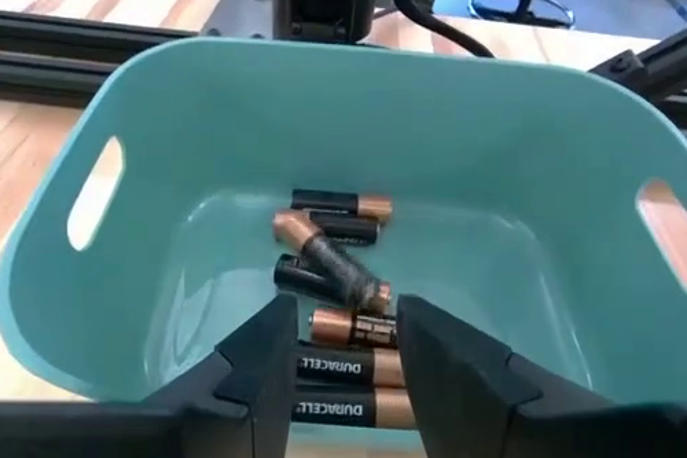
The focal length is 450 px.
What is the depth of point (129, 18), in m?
0.338
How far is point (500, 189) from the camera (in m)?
0.225
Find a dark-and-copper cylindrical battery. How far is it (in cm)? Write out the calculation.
Pixel: (334, 202)
Edges: (291, 195), (391, 210)
Size in pixels = √((391 − 291)² + (210 − 195)²) = 101 px
Real size ≈ 5.0 cm
Distance = focal length × real size / size in pixels = 450 × 5.0 / 101 = 22.3 cm
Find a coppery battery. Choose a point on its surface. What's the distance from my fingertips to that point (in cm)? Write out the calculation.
Where the fingertips would meet: pixel (347, 308), depth ≈ 11.0 cm
Coppery battery: pixel (364, 295), depth ≈ 17.7 cm
Ahead = object depth − fingertip depth = 17.7 − 11.0 = 6.7 cm
Right of the fingertips ≈ 1.3 cm
Down from the fingertips ≈ 0.6 cm
Total distance = √(ahead² + right² + down²) = √(6.7² + 1.3² + 0.6²) = 6.9 cm
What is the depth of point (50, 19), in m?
0.299
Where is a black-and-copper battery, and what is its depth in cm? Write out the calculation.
Pixel: (377, 409)
Edges: (353, 425), (355, 389)
Size in pixels = √((355 − 353)² + (425 − 389)²) = 36 px
Real size ≈ 1.2 cm
Distance = focal length × real size / size in pixels = 450 × 1.2 / 36 = 15.0 cm
